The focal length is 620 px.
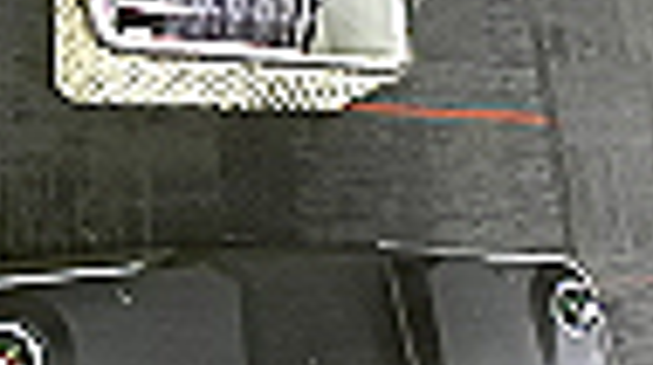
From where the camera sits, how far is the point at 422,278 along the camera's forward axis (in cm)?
59.9

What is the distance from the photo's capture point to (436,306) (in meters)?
0.588

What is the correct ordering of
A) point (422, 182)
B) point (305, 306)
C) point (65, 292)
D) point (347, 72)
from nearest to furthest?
point (65, 292)
point (305, 306)
point (347, 72)
point (422, 182)

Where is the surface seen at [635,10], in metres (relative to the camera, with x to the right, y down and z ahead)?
(0.663, -0.369, 1.328)

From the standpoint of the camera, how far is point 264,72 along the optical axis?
2.271ft

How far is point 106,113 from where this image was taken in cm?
73.4

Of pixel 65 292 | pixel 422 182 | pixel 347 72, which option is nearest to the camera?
pixel 65 292

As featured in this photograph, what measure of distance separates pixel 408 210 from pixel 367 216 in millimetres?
77

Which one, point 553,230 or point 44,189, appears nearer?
point 44,189

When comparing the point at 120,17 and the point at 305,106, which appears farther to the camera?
the point at 305,106

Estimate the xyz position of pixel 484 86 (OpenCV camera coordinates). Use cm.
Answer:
(27.2, -16.6, 106.7)

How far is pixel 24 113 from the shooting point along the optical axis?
688 millimetres

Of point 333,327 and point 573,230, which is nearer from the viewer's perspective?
point 333,327

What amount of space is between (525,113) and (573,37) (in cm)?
22.9

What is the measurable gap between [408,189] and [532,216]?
0.854 ft

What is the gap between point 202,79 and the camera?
2.260 feet

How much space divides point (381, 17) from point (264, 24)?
14.9cm

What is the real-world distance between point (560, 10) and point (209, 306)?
3.284 feet

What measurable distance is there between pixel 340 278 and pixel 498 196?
527 millimetres

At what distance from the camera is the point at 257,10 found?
0.737m

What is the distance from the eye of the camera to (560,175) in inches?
44.02

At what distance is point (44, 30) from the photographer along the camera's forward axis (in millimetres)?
713

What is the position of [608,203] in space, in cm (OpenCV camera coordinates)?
(52.7, 3.8, 116.8)
